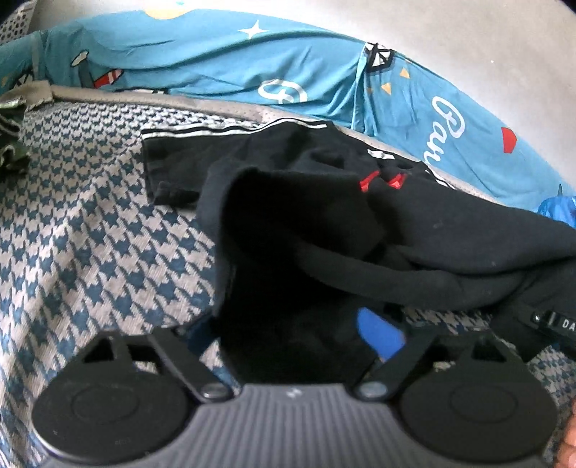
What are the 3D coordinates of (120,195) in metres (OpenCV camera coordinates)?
(-0.158, -0.048, 0.204)

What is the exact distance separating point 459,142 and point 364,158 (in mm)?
244

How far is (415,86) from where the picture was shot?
14.34 inches

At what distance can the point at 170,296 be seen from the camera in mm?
162

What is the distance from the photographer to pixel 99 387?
50 millimetres

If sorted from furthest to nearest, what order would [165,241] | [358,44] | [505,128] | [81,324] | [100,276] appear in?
[505,128], [358,44], [165,241], [100,276], [81,324]

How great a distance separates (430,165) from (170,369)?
0.483 m

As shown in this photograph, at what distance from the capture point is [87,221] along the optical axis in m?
0.169

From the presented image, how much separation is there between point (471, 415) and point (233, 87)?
457mm

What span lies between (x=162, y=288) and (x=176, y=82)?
1.225ft

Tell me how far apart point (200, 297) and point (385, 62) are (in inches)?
17.32

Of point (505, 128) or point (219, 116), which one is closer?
point (219, 116)

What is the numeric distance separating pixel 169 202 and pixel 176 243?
0.041m

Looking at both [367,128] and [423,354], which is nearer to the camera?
[423,354]

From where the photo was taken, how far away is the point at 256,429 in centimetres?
4.7

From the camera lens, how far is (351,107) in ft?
1.257

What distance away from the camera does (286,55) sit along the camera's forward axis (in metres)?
0.343

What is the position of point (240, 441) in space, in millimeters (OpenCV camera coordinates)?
(-11, 39, 43)

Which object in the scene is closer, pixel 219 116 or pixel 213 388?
pixel 213 388

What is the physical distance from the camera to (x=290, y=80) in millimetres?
364

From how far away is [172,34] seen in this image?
12.22 inches

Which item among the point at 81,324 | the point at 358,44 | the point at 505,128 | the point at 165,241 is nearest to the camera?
the point at 81,324

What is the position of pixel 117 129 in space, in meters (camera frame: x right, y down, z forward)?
(-0.233, -0.157, 0.273)
